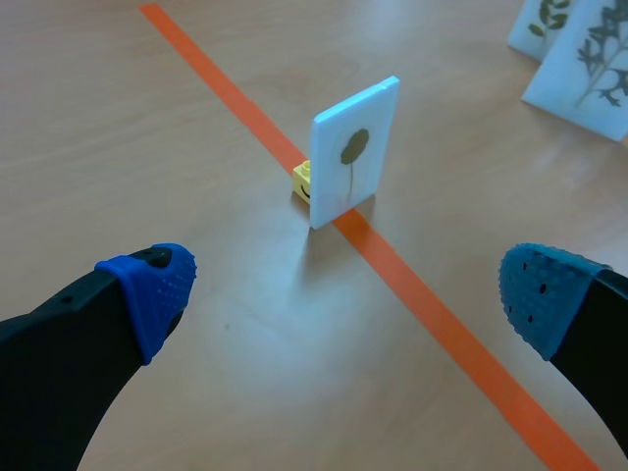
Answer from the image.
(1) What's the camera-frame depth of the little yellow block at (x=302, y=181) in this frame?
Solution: 24.6 cm
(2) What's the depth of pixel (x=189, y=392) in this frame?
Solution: 18.4 cm
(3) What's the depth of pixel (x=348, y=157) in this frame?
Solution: 21.4 cm
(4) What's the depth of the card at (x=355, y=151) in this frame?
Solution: 21.5 cm
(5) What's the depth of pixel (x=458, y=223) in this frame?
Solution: 25.7 cm
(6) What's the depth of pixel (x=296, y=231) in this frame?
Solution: 24.2 cm
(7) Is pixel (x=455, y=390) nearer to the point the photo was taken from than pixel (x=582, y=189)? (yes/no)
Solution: yes
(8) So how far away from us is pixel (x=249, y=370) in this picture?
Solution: 19.2 cm
